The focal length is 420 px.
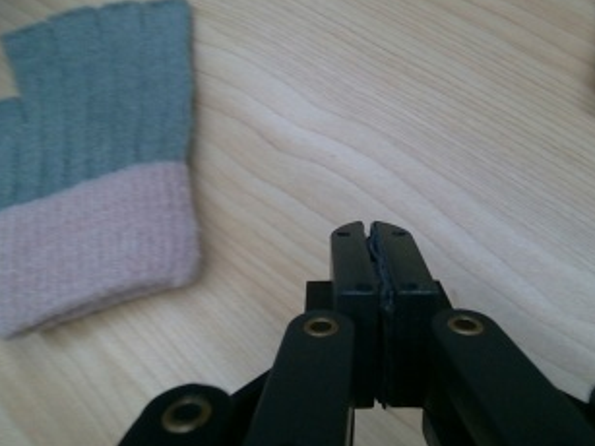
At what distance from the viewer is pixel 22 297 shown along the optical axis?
0.534 ft

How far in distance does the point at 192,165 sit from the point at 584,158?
16.6 centimetres

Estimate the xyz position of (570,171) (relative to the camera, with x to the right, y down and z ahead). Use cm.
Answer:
(11.2, -2.1, 16.2)

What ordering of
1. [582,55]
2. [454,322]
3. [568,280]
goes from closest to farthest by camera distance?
[454,322]
[568,280]
[582,55]

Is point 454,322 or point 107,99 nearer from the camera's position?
point 454,322

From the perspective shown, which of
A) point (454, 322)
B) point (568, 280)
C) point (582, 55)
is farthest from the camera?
point (582, 55)

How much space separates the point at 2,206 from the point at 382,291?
0.174 meters

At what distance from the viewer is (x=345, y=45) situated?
0.200 metres

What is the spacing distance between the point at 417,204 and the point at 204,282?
0.297 feet

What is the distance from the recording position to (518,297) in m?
0.149

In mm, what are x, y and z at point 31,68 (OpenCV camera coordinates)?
(-130, -76, 218)

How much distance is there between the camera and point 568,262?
0.494 feet

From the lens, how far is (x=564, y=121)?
17.0cm

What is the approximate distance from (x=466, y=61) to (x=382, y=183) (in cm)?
7.3

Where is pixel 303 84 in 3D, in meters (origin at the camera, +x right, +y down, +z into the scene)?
(0.003, -0.064, 0.196)

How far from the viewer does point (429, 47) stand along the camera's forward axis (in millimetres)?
193

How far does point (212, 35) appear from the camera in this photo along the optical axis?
21.4cm

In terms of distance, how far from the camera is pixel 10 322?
0.161m

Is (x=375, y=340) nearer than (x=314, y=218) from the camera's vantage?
Yes

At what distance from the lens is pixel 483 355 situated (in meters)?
0.061

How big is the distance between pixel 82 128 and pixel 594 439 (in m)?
0.214

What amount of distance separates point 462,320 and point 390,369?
1.6 cm

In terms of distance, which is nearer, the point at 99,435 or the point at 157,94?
the point at 99,435
